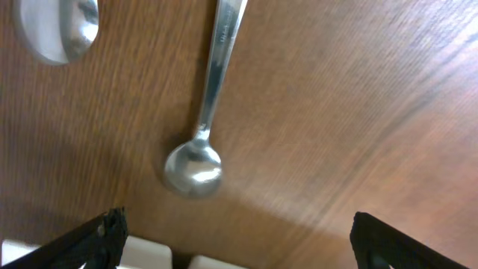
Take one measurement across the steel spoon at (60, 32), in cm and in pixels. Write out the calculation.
Actual size ≈ 4.7 cm
Endpoints: (17, 32), (97, 32)
Size in pixels = 97 − 17 = 80 px
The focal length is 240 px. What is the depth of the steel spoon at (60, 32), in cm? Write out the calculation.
Distance = focal length × actual size ÷ size in pixels = 240 × 4.7 ÷ 80 = 14.1 cm
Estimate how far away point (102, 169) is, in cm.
18.7
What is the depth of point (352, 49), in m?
0.15
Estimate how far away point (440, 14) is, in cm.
14.0
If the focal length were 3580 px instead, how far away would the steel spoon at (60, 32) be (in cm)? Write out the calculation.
Distance = focal length × actual size ÷ size in pixels = 3580 × 4.7 ÷ 80 = 210.3 cm
